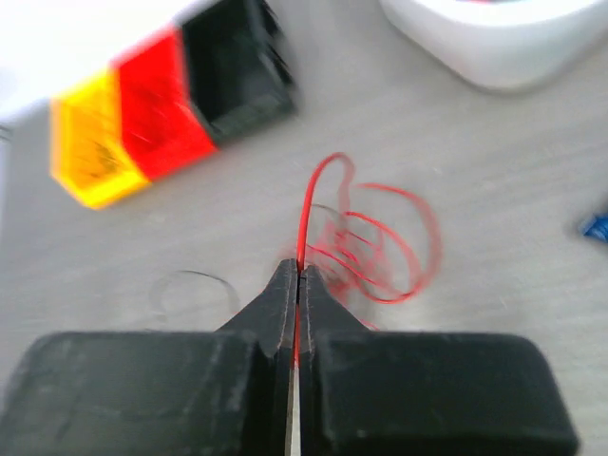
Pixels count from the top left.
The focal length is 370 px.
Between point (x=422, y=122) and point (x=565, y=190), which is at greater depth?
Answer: point (x=422, y=122)
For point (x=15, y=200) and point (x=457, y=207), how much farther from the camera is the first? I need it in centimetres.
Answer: ~33.1 centimeters
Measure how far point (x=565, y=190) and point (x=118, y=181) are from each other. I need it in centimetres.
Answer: ~54.0 centimeters
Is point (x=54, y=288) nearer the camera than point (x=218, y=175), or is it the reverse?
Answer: point (x=218, y=175)
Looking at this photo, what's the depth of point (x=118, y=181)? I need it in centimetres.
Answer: ~52.8 centimeters
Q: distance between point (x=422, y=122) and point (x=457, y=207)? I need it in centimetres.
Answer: ~10.4 centimeters
